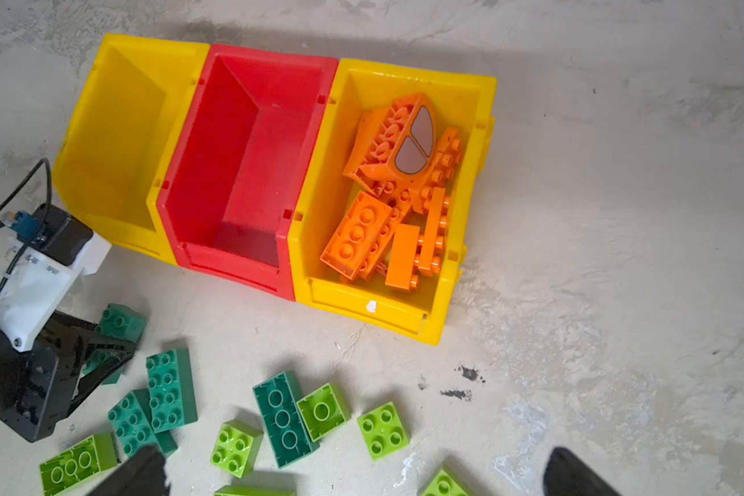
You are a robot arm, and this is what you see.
The yellow bin seen at (370, 85) vs the teal brick seen at (167, 365): smaller in real life is the teal brick.
Toward the teal brick seen at (167, 365), the yellow bin seen at (370, 85) must move in the image in this vertical direction: down.
The teal brick seen at (167, 365) is the target; the vertical direction the red container seen at (232, 183) needs to travel in the image is down.
